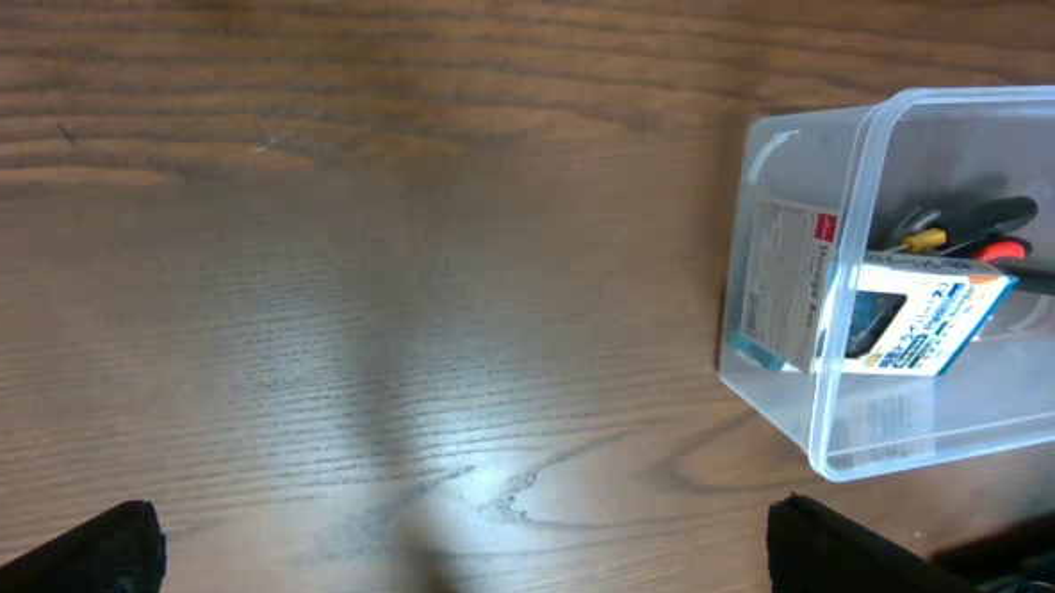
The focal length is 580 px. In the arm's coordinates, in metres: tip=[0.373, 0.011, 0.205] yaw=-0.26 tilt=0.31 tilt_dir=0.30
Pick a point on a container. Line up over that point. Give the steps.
Container: at (945, 148)
Going straight down, the gripper lands at: (375, 268)
Gap right in the picture ≈ 0.354 m
Gap up in the picture ≈ 0.063 m
Picture right, in the arm's axes = (cos(yaw), sin(yaw)) = (cos(-0.26), sin(-0.26)) = (0.966, -0.257)
Picture up, in the arm's axes = (-sin(yaw), cos(yaw)) = (0.257, 0.966)
Move = gap right × picture right + gap up × picture up = 0.354 × (0.966, -0.257) + 0.063 × (0.257, 0.966) = (0.358, -0.030) m
New position = tip + move = (0.373, 0.011) + (0.358, -0.030) = (0.731, -0.019) m
Length of the move = √(0.358² + (-0.030)²) = 0.359 m
Already lined up (within 0.02 m)? 0.359 ≥ 0.02, so no
